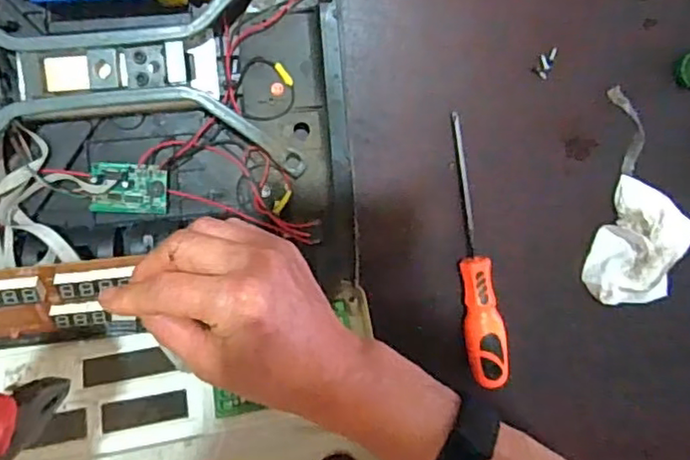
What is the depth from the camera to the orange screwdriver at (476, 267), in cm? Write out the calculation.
Opposite edges: (452, 111), (497, 389)
Actual span across the line of sight ≈ 23.3 cm
Apparent span = sqrt((497 - 452)^2 + (389 - 111)^2) = 282 px
Focal length ≈ 610 px
Depth = focal length * actual span / apparent span = 610 * 23.3 / 282 = 50.4 cm
